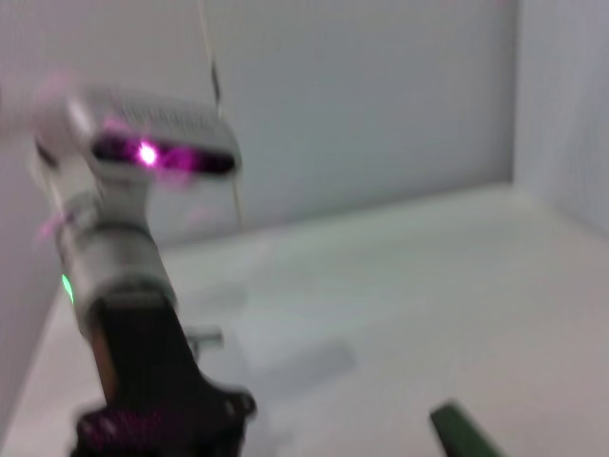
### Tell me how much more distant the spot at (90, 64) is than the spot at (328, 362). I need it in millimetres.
112 mm.

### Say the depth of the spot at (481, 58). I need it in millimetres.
746 mm.

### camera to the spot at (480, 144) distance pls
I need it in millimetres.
807 mm.

